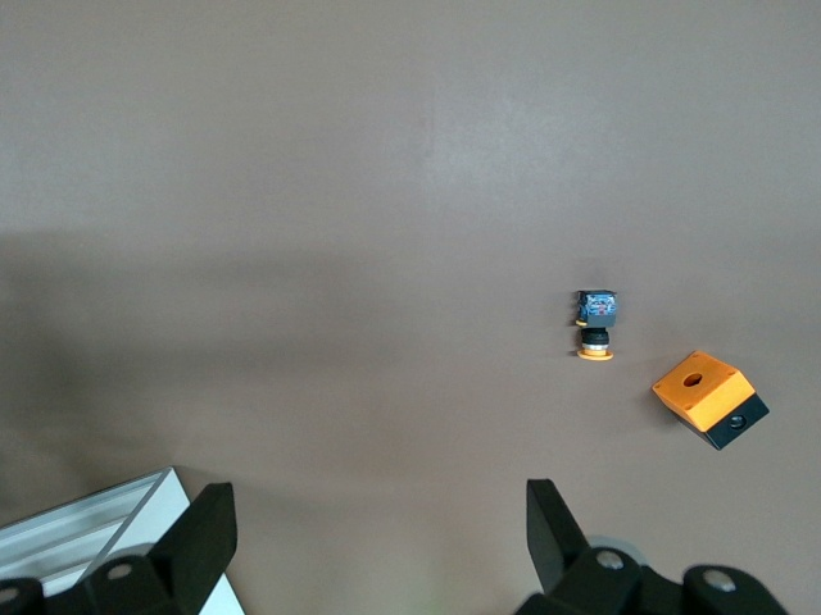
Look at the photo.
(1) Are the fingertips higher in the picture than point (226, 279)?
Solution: No
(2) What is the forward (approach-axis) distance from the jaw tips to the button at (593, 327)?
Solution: 0.389 m
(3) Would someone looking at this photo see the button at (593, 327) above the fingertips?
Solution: Yes
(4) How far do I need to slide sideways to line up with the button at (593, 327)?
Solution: Right: 0.215 m
